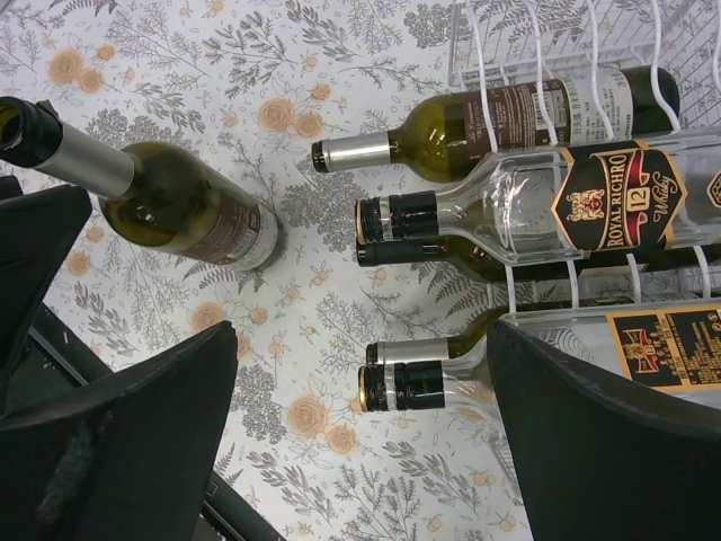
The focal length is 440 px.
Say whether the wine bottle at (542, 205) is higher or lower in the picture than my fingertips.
In the picture, the wine bottle at (542, 205) appears higher than the fingertips.
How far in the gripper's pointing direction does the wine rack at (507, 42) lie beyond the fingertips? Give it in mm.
Along where the gripper points, the separation between its tips and the wine rack at (507, 42) is 402 mm.
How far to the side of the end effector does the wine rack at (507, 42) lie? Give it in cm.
With respect to the gripper tips, the lateral displacement of the wine rack at (507, 42) is 15.4 cm right.
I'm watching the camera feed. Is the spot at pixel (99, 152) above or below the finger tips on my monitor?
The spot at pixel (99, 152) appears above the finger tips in the shot.
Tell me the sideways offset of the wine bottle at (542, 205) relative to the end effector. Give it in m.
The TCP must translate sideways to align with the wine bottle at (542, 205), by 0.100 m right.
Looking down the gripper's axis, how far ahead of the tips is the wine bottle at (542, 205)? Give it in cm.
The approach-axis offset between the TCP and the wine bottle at (542, 205) is 10.4 cm.
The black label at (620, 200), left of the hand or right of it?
The black label at (620, 200) is positioned to the gripper's right.
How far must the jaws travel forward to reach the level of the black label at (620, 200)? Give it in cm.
In the pointing direction, the distance still to close between the jaws and the black label at (620, 200) is 10.3 cm.
